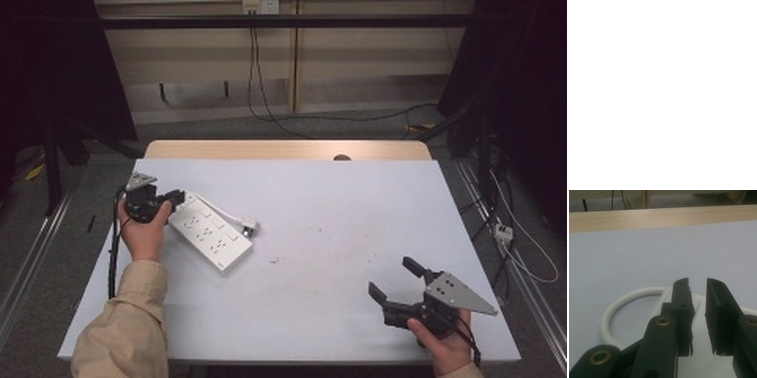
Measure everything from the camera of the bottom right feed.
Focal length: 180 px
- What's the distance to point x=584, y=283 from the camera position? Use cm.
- Approx. 19.3 centimetres
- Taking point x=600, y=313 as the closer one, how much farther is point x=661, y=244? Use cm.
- Approx. 7.7 centimetres
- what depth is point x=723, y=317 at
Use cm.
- Approx. 7.4 centimetres
